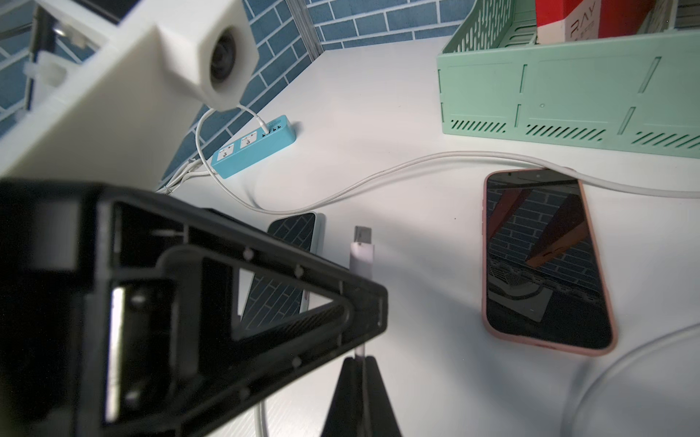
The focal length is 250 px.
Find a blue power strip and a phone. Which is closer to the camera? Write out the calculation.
Blue power strip: pixel (239, 153), depth ~ 44.1 cm
Phone: pixel (545, 299), depth ~ 17.7 cm
Comparison: 17.7 < 44.1
Answer: phone
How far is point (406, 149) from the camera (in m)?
0.33
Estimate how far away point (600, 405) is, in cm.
14.3
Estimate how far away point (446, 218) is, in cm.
24.8
